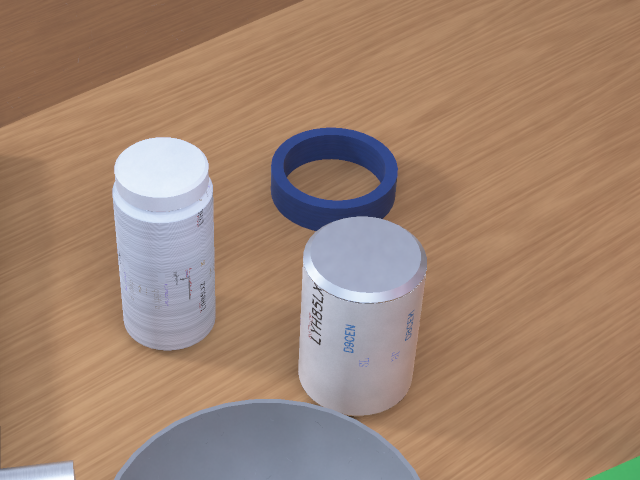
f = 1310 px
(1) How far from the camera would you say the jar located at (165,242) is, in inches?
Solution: 31.1
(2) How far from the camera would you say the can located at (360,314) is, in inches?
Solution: 30.0
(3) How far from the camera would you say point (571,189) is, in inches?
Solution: 39.4
